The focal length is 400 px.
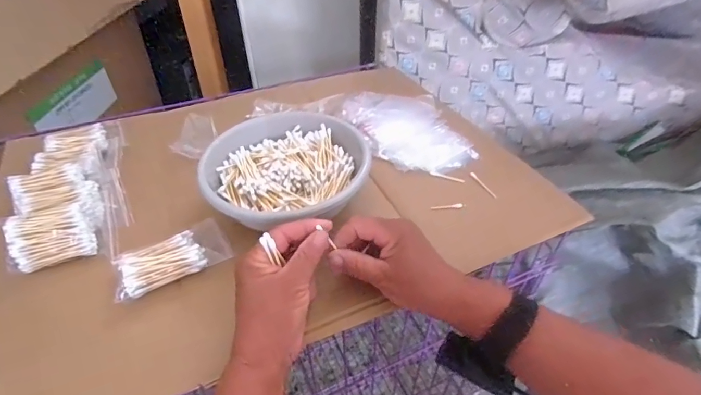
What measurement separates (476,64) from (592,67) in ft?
0.787

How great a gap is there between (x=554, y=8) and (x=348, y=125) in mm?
513

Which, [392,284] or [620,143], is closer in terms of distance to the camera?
[392,284]

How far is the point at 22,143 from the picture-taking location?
1.890 ft

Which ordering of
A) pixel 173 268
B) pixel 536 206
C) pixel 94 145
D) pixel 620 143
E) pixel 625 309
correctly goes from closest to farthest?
pixel 173 268 → pixel 536 206 → pixel 94 145 → pixel 625 309 → pixel 620 143

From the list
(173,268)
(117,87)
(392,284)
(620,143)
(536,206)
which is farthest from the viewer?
(117,87)

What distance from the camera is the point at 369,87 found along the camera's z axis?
0.731m

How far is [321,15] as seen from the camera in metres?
1.071

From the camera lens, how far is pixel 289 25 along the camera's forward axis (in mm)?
1089

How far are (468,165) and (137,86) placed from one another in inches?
41.91

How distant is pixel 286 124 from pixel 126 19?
0.900 meters

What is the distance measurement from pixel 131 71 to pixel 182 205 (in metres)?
0.848

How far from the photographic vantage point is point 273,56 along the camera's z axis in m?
1.141

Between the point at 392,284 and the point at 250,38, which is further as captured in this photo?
the point at 250,38

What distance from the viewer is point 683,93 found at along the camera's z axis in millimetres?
846

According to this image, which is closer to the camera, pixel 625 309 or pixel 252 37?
pixel 625 309

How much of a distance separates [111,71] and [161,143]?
685 millimetres

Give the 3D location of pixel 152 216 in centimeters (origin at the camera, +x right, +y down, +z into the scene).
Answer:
(-24.2, 2.3, 48.5)

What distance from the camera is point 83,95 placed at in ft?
3.176

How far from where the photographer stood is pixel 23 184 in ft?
1.560

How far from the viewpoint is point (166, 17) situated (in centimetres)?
119.8

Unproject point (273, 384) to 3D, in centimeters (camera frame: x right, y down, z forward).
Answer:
(-5.9, 14.3, 30.5)

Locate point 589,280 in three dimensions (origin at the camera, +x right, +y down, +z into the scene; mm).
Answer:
(483, 168, 800)
